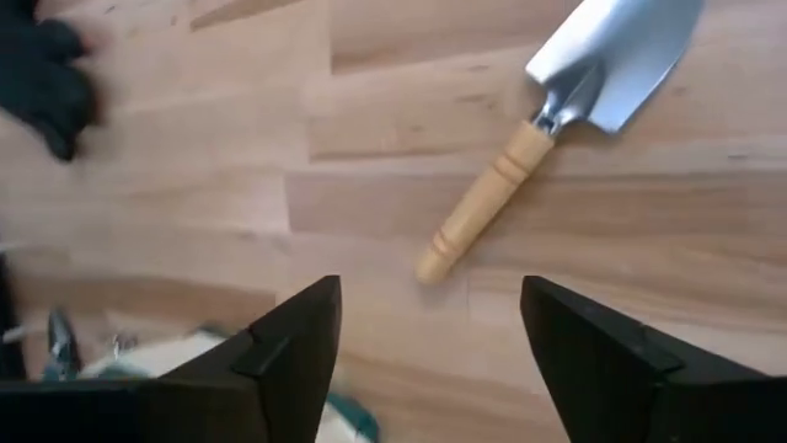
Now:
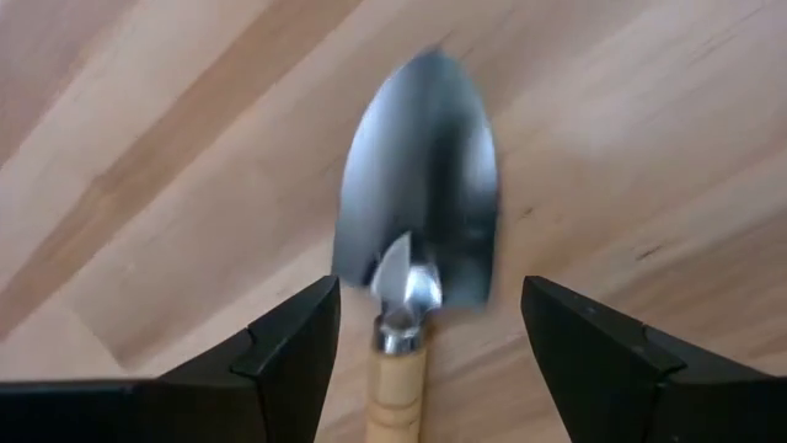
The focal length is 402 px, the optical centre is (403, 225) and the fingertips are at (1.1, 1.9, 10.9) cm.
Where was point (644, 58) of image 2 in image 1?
out of view
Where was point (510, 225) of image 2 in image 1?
[664, 94]
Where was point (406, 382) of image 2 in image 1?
[533, 151]
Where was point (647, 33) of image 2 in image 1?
out of view
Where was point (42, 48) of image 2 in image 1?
out of view
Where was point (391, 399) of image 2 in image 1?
[516, 155]
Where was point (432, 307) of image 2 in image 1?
[576, 117]
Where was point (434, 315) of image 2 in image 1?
[573, 126]
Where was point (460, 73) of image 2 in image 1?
out of view
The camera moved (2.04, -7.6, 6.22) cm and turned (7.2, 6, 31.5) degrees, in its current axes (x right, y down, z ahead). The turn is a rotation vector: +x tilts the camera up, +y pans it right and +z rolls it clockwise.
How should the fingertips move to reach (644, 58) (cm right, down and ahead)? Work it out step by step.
Match in image 1: out of view, so can't triangulate
Depth by eye ≈ 9.9 cm
Right of the camera = (x - centre x) · depth / focal length = (644 - 403) · 9.9 / 402 = 5.9 cm
Down from the camera = (y - centre y) · depth / focal length = (58 - 225) · 9.9 / 402 = -4.1 cm
From the fingertips = (right, down, depth) - fingertips = (5.9, -4.1, 9.9) - (1.1, 1.9, 10.9) = (4.8, -6.0, -1.0) cm
Between the fingers? no
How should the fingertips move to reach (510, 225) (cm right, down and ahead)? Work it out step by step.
Match in image 1: (664, 94)
Lens distortion: small
Without the rotation = (664, 94) rotated by (-7.2, -6, -31.5) degrees = (517, 57)
Disparity in y = 57 - 225 = -168 px
Pixels from centre = 57 - 225 = -168 px
Depth = (focal length · move down - pixels from centre · move ahead) / disparity = (402 · (-7.6) - (-168) · 6.22) / (-168) = (-3055.2 - (-1044.96)) / (-168) = -2010.24 / (-168) = 12.0 cm
Right of the camera = (x - centre x) · depth / focal length = (510 - 403) · 12.0 / 402 = 3.2 cm
Down from the camera = (y - centre y) · depth / focal length = (225 - 225) · 12.0 / 402 = 0.0 cm
From the fingertips = (right, down, depth) - fingertips = (3.2, 0.0, 12.0) - (1.1, 1.9, 10.9) = (2.1, -1.9, 1.1) cm
Between the fingers? no
